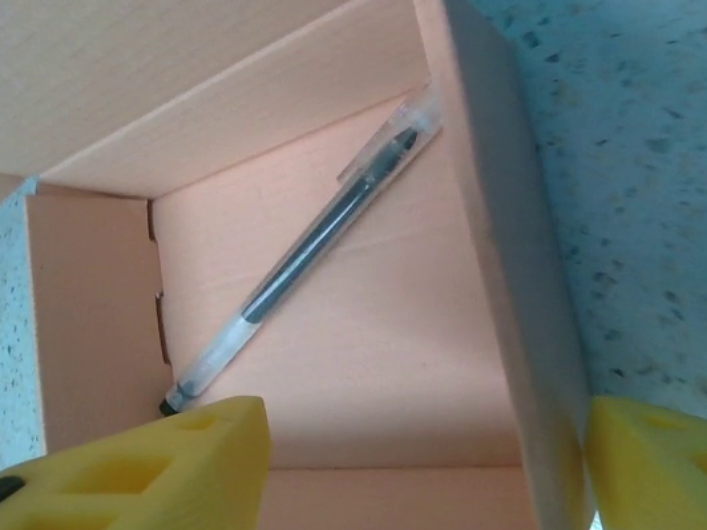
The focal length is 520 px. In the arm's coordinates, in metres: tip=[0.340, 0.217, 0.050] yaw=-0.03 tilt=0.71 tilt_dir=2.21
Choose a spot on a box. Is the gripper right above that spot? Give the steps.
Box: pixel (417, 372)
Where the gripper would land: (500, 380)
Offset right in the picture ≈ -0.023 m
Offset up in the picture ≈ 0.000 m
Picture right, in the arm's axes = (cos(yaw), sin(yaw)) = (cos(-0.03), sin(-0.03)) = (1.000, -0.030)
Picture up, in the arm's axes = (-sin(yaw), cos(yaw)) = (0.030, 1.000)
Move = offset right × picture right + offset up × picture up = -0.023 × (1.000, -0.030) + 0.000 × (0.030, 1.000) = (-0.023, 0.001) m
Goal = tip + move = (0.340, 0.217) + (-0.023, 0.001) = (0.317, 0.218) m
Distance to move = √((-0.023)² + 0.001²) = 0.023 m
Lined up (within 0.02 m)? 0.023 ≥ 0.02, so no
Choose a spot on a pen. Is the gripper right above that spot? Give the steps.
Pen: pixel (411, 126)
Where the gripper would land: (500, 380)
Offset right in the picture ≈ -0.023 m
Offset up in the picture ≈ 0.065 m
Picture right, in the arm's axes = (cos(yaw), sin(yaw)) = (cos(-0.03), sin(-0.03)) = (1.000, -0.030)
Picture up, in the arm's axes = (-sin(yaw), cos(yaw)) = (0.030, 1.000)
Move = offset right × picture right + offset up × picture up = -0.023 × (1.000, -0.030) + 0.065 × (0.030, 1.000) = (-0.021, 0.066) m
Goal = tip + move = (0.340, 0.217) + (-0.021, 0.066) = (0.319, 0.283) m
Distance to move = √((-0.021)² + 0.066²) = 0.069 m
Lined up (within 0.02 m)? 0.069 ≥ 0.02, so no
